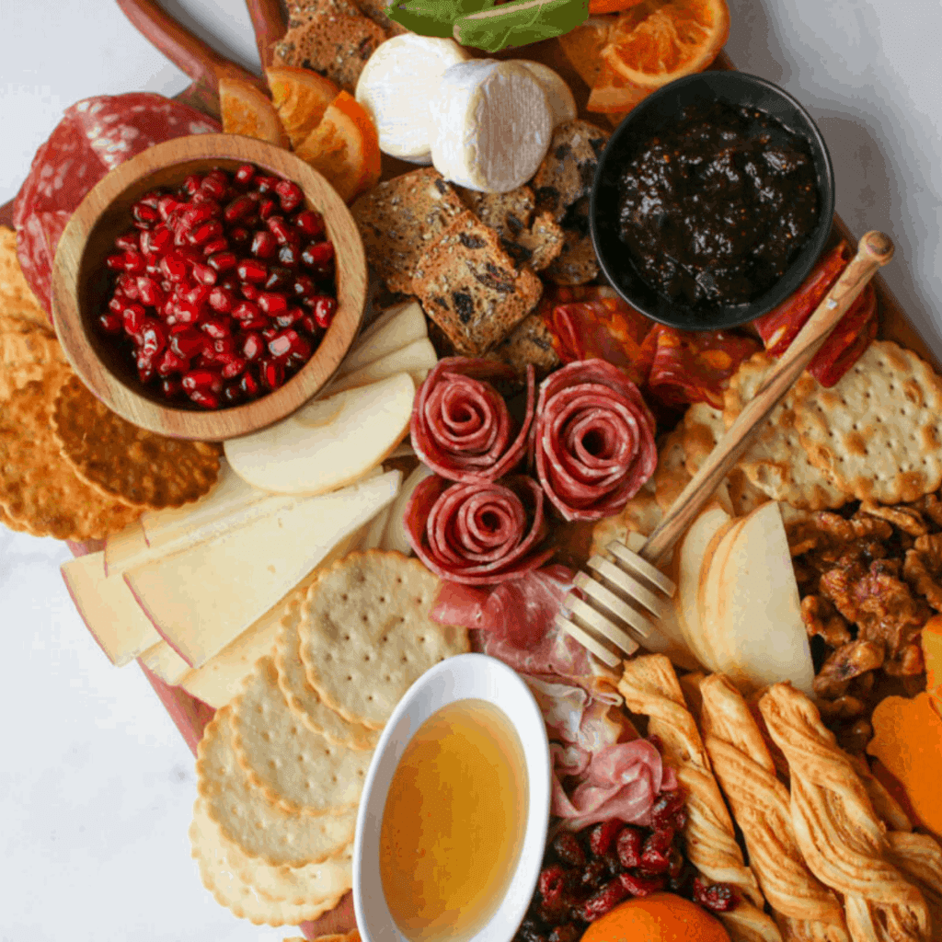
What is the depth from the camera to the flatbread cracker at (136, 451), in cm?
50.1
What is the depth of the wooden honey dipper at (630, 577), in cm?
48.3
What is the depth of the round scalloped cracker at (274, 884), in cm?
53.1
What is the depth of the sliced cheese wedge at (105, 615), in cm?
52.0
